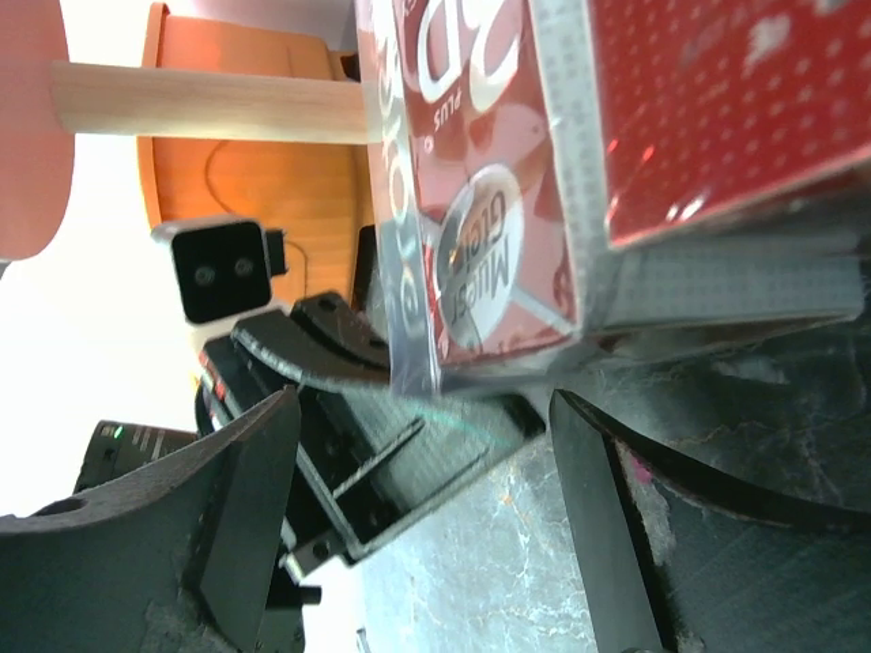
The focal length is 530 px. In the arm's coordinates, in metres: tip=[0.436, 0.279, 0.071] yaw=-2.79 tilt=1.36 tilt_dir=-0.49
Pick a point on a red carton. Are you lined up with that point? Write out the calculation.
Red carton: pixel (736, 102)
Spot straight below the gripper: (466, 399)
Error right in the image ~ 0.115 m
Error up in the image ~ 0.040 m
Image right, in the arm's axes = (cos(yaw), sin(yaw)) = (cos(-2.79), sin(-2.79)) = (-0.939, -0.344)
Image up, in the arm's axes = (-sin(yaw), cos(yaw)) = (0.344, -0.939)
Move = error right * image right + error up * image up = 0.115 * (-0.939, -0.344) + 0.040 * (0.344, -0.939) = (-0.094, -0.077) m
New position = tip + move = (0.436, 0.279) + (-0.094, -0.077) = (0.342, 0.202) m
Distance to move = sqrt((-0.094)**2 + (-0.077)**2) = 0.122 m
Lined up (within 0.02 m)? 0.122 >= 0.02, so no
